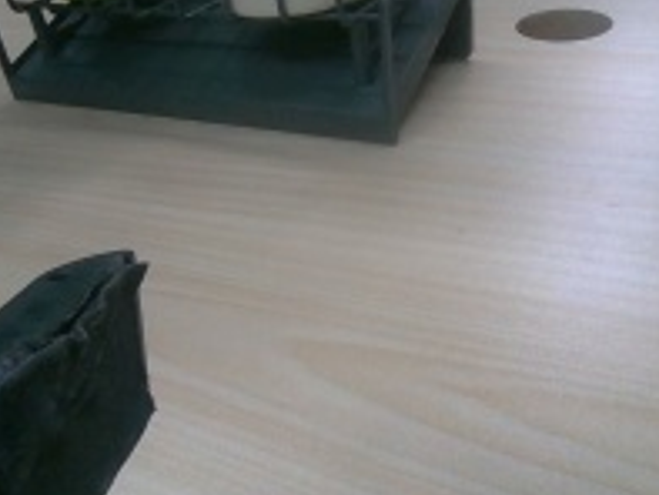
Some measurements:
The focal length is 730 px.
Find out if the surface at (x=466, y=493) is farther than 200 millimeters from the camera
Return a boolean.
false
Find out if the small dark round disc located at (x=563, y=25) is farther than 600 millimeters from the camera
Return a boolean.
false
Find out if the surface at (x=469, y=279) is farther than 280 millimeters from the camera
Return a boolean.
false
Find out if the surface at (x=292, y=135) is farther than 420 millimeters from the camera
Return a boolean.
false
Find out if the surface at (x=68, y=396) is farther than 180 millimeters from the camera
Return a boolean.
false
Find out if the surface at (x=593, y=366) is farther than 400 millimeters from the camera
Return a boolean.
false
